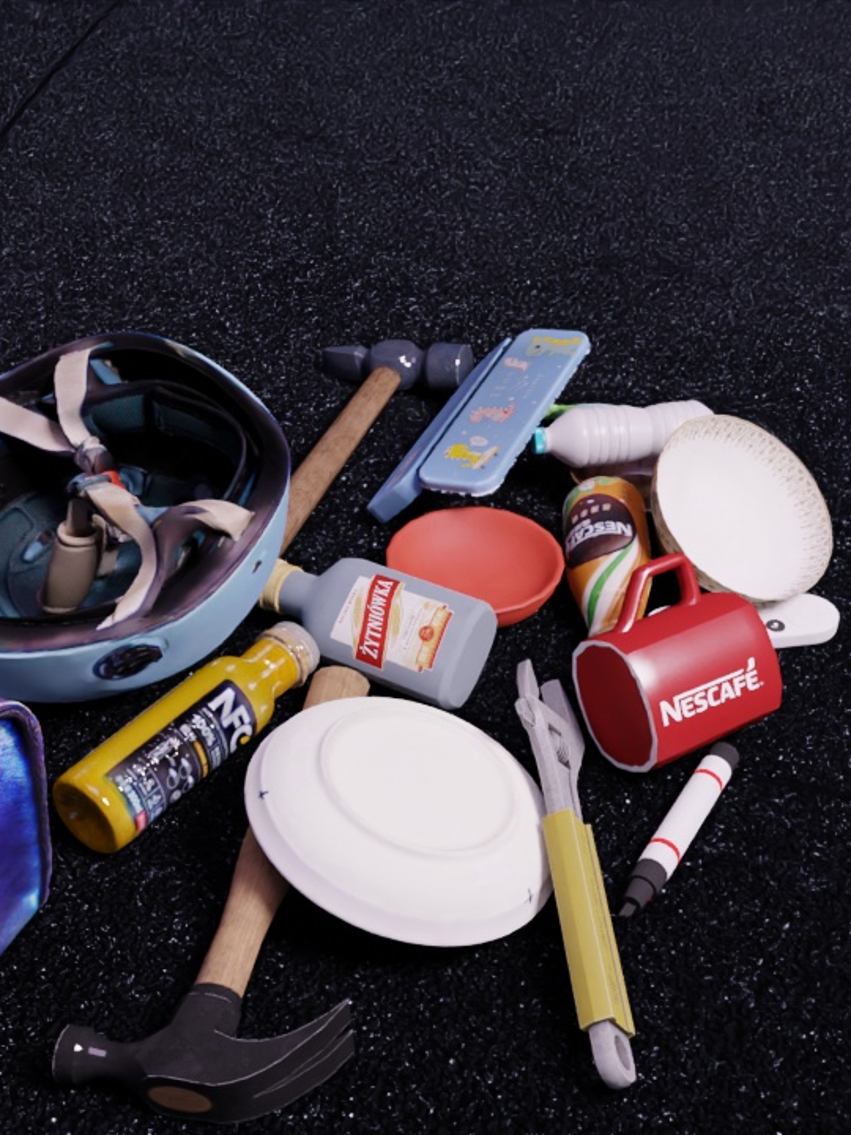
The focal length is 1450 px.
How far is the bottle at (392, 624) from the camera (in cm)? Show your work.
Opposite edges: (270, 579), (485, 664)
Physical size across the view ≈ 15.0 cm
Apparent size = √((485 - 270)² + (664 - 579)²) = 231 px
Depth = focal length × physical size / apparent size = 1450 × 15.0 / 231 = 94.2 cm
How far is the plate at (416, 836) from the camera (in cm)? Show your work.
Opposite edges: (247, 817), (543, 817)
Physical size across the view ≈ 16.3 cm
Apparent size = 543 - 247 = 296 px
Depth = focal length × physical size / apparent size = 1450 × 16.3 / 296 = 79.8 cm
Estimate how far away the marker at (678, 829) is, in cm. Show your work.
Opposite edges: (732, 746), (622, 917)
Physical size across the view ≈ 11.7 cm
Apparent size = √((732 - 622)² + (917 - 746)²) = 203 px
Depth = focal length × physical size / apparent size = 1450 × 11.7 / 203 = 83.6 cm
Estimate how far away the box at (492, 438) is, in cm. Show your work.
Opposite edges: (537, 329), (387, 521)
Physical size across the view ≈ 18.6 cm
Apparent size = √((537 - 387)² + (521 - 329)²) = 244 px
Depth = focal length × physical size / apparent size = 1450 × 18.6 / 244 = 110.5 cm
